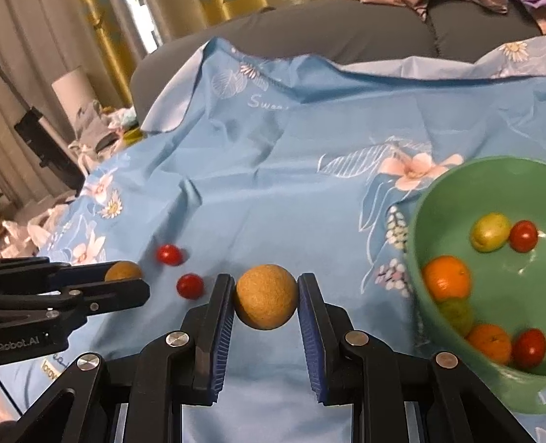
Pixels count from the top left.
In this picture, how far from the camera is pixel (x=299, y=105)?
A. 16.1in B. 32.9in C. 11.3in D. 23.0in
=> D
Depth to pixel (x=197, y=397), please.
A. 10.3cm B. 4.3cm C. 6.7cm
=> C
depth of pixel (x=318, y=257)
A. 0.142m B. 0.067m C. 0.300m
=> C
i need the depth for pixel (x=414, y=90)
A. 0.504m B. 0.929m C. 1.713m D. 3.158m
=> A
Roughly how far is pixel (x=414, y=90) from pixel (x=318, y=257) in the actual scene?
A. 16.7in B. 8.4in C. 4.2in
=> A
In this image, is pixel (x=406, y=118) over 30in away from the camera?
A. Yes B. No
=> B
